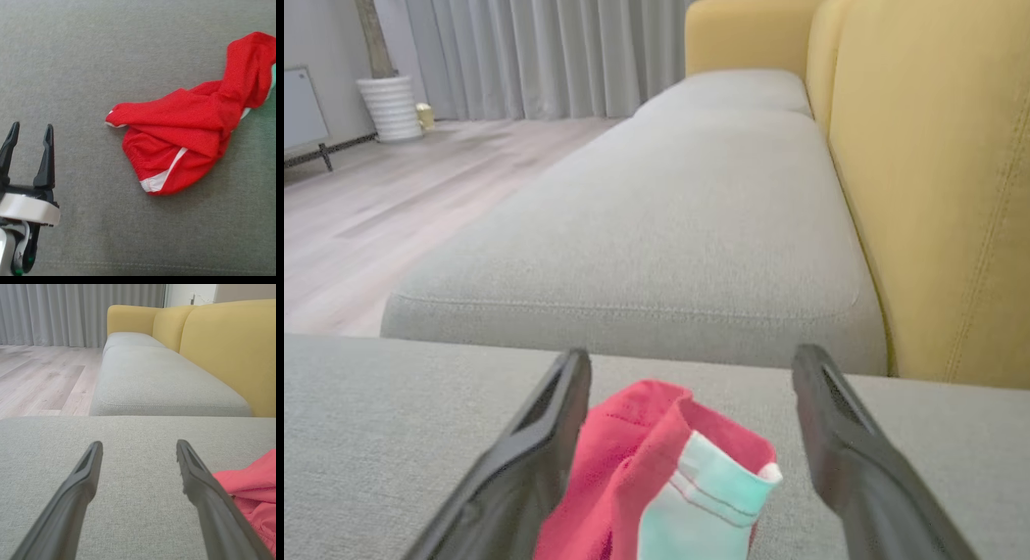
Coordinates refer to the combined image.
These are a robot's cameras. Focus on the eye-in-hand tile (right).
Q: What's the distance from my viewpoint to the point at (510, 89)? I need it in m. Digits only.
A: 3.832
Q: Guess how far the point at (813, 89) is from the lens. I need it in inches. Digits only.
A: 68.8
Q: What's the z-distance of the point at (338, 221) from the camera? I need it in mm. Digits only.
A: 1937
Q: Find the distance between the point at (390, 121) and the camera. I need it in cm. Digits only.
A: 323.7
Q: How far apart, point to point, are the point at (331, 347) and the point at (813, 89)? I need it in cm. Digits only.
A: 171.1
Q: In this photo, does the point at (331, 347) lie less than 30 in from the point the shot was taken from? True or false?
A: True
